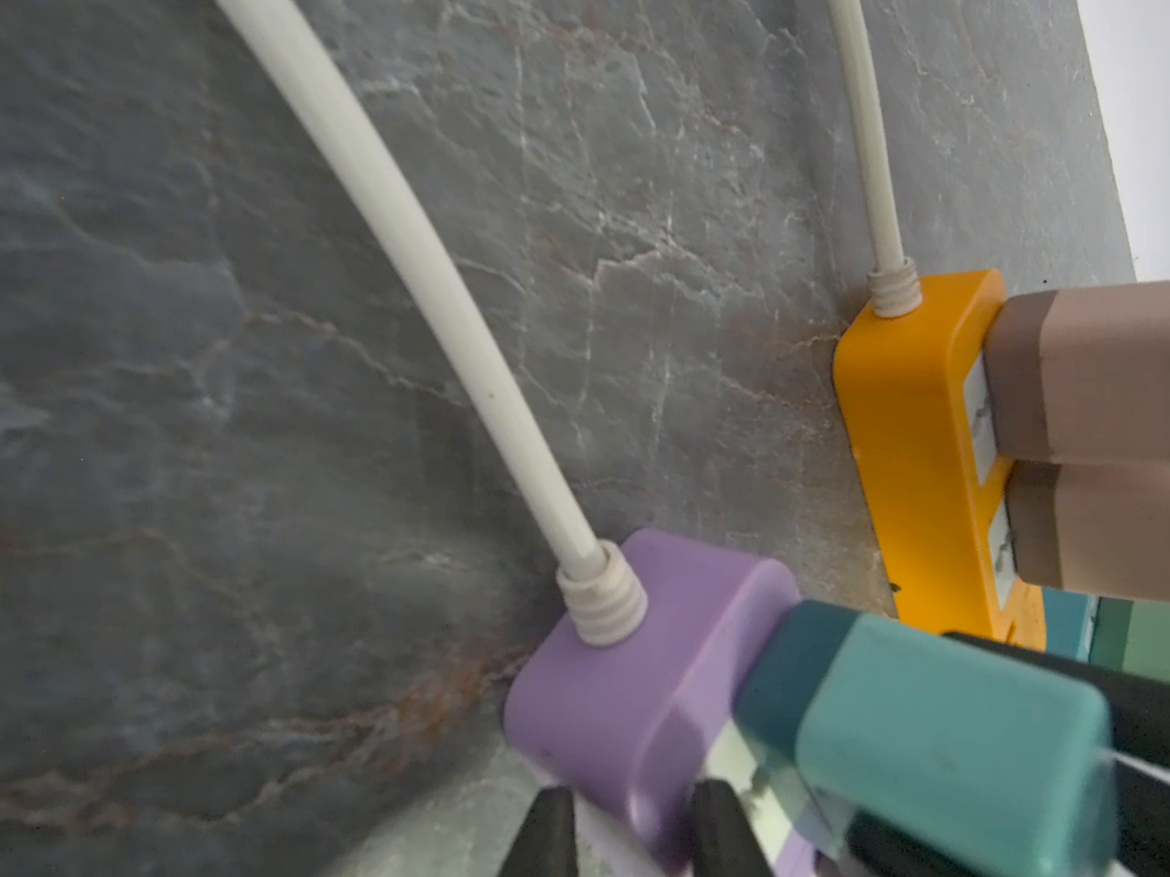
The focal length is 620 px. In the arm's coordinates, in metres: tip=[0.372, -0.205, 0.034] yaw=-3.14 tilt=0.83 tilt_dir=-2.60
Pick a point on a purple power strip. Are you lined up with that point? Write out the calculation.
Purple power strip: at (623, 691)
Where the gripper would land if lowered straight down: (612, 827)
Offset right in the picture ≈ 0.002 m
Offset up in the picture ≈ 0.019 m
Picture right, in the arm's axes = (cos(yaw), sin(yaw)) = (cos(-3.14), sin(-3.14)) = (-1.000, -0.002)
Picture up, in the arm's axes = (-sin(yaw), cos(yaw)) = (0.002, -1.000)
Move = offset right × picture right + offset up × picture up = 0.002 × (-1.000, -0.002) + 0.019 × (0.002, -1.000) = (-0.002, -0.019) m
Target = tip + move = (0.372, -0.205) + (-0.002, -0.019) = (0.370, -0.224) m
Length of the move = √((-0.002)² + (-0.019)²) = 0.019 m
Lined up (within 0.02 m)? 0.019 < 0.02, so yes
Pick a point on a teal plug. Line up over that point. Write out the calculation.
Teal plug: at (954, 766)
Where the gripper would land if lowered straight down: (612, 827)
Offset right in the picture ≈ 0.021 m
Offset up in the picture ≈ 0.017 m
Picture right, in the arm's axes = (cos(yaw), sin(yaw)) = (cos(-3.14), sin(-3.14)) = (-1.000, -0.002)
Picture up, in the arm's axes = (-sin(yaw), cos(yaw)) = (0.002, -1.000)
Move = offset right × picture right + offset up × picture up = 0.021 × (-1.000, -0.002) + 0.017 × (0.002, -1.000) = (-0.021, -0.017) m
Target = tip + move = (0.372, -0.205) + (-0.021, -0.017) = (0.351, -0.222) m
Length of the move = √((-0.021)² + (-0.017)²) = 0.027 m
Lined up before the move (within 0.02 m)? 0.027 ≥ 0.02, so no
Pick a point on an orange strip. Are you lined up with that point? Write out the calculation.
Orange strip: at (917, 454)
Where the gripper would land if lowered straight down: (612, 827)
Offset right in the picture ≈ 0.120 m
Offset up in the picture ≈ 0.049 m
Picture right, in the arm's axes = (cos(yaw), sin(yaw)) = (cos(-3.14), sin(-3.14)) = (-1.000, -0.002)
Picture up, in the arm's axes = (-sin(yaw), cos(yaw)) = (0.002, -1.000)
Move = offset right × picture right + offset up × picture up = 0.120 × (-1.000, -0.002) + 0.049 × (0.002, -1.000) = (-0.120, -0.049) m
Target = tip + move = (0.372, -0.205) + (-0.120, -0.049) = (0.252, -0.254) m
Length of the move = √((-0.120)² + (-0.049)²) = 0.130 m
Lined up (within 0.02 m)? 0.130 ≥ 0.02, so no
